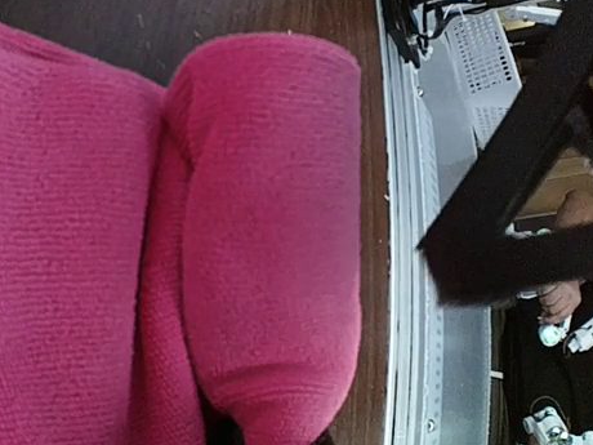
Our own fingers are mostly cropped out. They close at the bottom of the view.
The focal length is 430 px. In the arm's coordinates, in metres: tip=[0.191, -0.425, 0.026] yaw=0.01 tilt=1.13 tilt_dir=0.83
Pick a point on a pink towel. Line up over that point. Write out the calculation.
Pink towel: pixel (9, 159)
Spot straight below the gripper: (245, 432)
Error right in the image ≈ -0.066 m
Error up in the image ≈ 0.049 m
Image right, in the arm's axes = (cos(yaw), sin(yaw)) = (cos(0.01), sin(0.01)) = (1.000, 0.010)
Image up, in the arm's axes = (-sin(yaw), cos(yaw)) = (-0.010, 1.000)
Move = error right × image right + error up × image up = -0.066 × (1.000, 0.010) + 0.049 × (-0.010, 1.000) = (-0.066, 0.048) m
Target = tip + move = (0.191, -0.425) + (-0.066, 0.048) = (0.125, -0.377) m
Distance to move = √((-0.066)² + 0.048²) = 0.082 m
Lined up before the move (within 0.02 m)? 0.082 ≥ 0.02, so no
